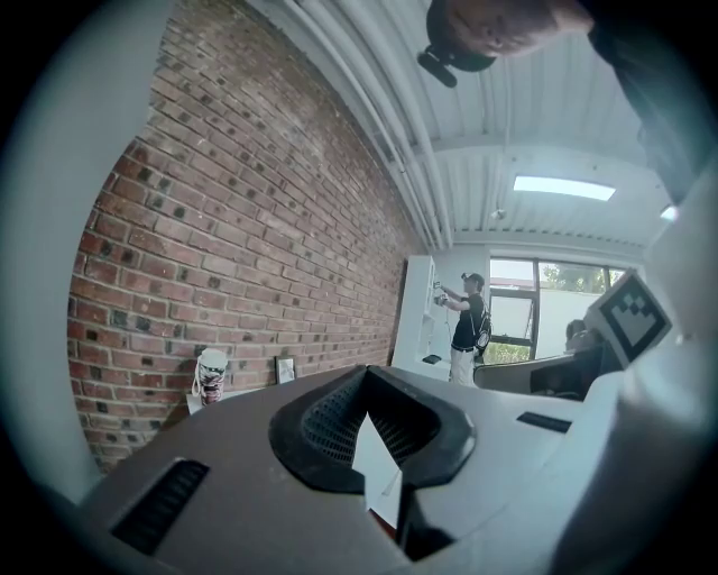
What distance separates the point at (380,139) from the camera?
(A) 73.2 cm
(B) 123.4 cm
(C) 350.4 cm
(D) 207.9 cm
B
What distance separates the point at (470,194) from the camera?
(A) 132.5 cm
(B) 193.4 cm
B
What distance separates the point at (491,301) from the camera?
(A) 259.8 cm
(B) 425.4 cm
A
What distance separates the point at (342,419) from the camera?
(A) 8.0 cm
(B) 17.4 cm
A
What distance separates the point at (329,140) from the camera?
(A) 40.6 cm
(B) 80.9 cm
B
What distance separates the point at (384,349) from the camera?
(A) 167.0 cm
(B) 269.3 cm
A
